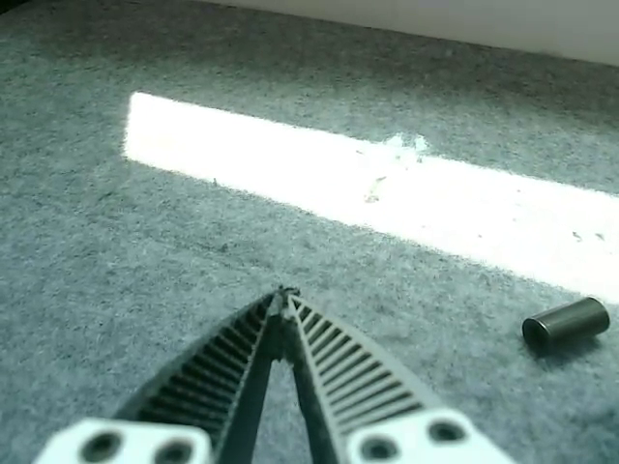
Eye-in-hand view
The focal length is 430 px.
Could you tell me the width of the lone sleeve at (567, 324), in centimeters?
I'd estimate 1.6 centimeters.
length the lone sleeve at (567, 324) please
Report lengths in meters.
Best guess, 0.039 meters.
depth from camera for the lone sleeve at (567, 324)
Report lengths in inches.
I'd estimate 7.8 inches.
